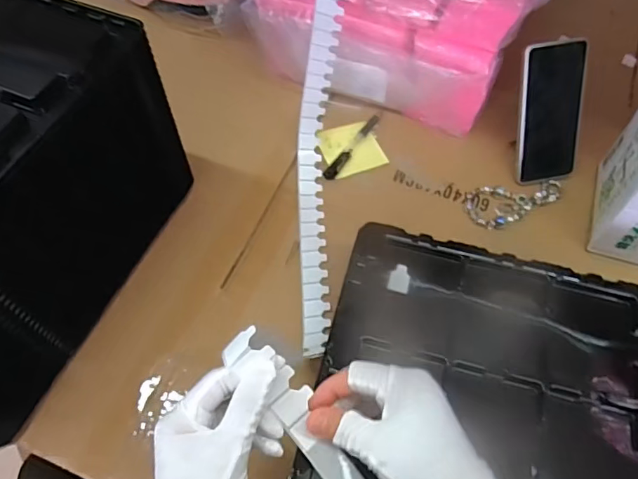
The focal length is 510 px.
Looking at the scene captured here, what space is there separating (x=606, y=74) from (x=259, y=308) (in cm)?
61.9

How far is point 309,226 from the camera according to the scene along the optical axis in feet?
1.958

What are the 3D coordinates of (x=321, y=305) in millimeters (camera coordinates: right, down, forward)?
(3, 71, 546)

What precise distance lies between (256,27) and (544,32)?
0.499 metres

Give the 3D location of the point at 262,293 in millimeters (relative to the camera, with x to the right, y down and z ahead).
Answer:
(-61, 60, 556)

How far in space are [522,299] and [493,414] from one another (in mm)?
109

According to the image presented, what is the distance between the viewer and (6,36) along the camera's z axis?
0.432m

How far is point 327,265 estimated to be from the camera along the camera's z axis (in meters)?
0.569

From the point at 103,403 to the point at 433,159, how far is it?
0.468 metres

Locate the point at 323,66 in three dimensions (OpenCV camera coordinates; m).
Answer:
(0.005, -0.192, 0.561)

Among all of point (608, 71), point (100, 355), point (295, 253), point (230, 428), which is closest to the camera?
point (230, 428)

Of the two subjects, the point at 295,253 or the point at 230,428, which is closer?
the point at 230,428

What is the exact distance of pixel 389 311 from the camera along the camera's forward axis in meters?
0.470

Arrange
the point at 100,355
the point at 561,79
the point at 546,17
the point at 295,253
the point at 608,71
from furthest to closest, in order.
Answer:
the point at 546,17 → the point at 608,71 → the point at 561,79 → the point at 295,253 → the point at 100,355

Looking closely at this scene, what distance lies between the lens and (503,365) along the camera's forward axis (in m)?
0.440

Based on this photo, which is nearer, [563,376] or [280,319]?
[563,376]

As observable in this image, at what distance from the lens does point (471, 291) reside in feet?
1.549

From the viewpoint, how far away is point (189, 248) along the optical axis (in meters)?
0.580

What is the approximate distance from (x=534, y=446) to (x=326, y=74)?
42.7 centimetres

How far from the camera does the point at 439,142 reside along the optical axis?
2.183ft

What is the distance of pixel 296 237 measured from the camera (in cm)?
59.0

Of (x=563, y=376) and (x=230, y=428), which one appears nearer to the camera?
(x=230, y=428)

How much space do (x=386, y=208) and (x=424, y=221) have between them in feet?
0.163
